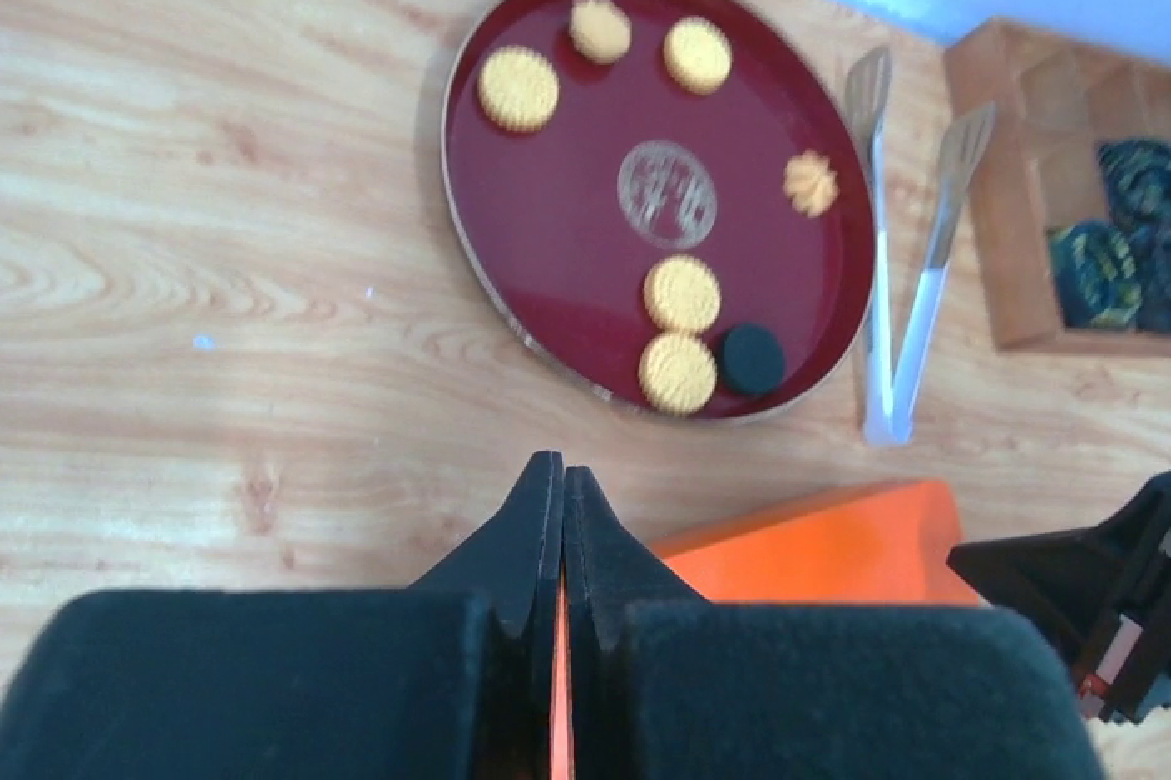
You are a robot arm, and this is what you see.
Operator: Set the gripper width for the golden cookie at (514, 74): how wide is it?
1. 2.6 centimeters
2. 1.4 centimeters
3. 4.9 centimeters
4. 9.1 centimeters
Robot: 3.
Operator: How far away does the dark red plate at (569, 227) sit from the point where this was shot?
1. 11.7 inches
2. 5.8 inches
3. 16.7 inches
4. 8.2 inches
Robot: 3.
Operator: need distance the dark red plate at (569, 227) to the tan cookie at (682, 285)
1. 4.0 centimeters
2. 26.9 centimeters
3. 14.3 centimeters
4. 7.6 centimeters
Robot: 4.
